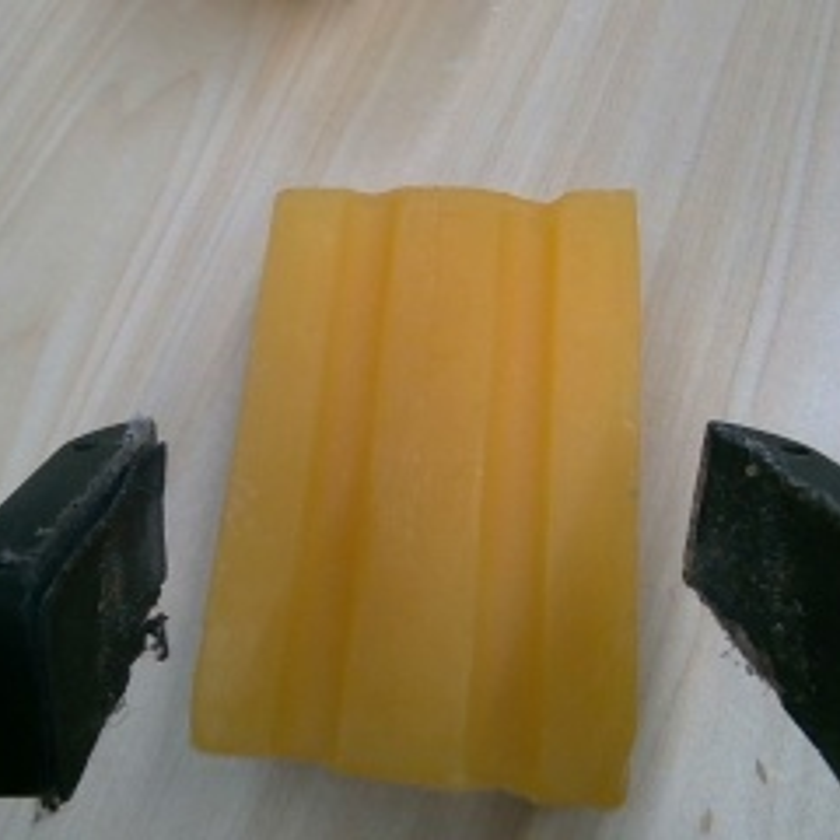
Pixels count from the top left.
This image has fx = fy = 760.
In camera coordinates, the block near x=432, y=491 has a depth of 0.128 meters.
Edge to edge, the block near x=432, y=491 spans 0.069 meters.
Lengthwise, the block near x=432, y=491 comes in at around 0.104 meters.
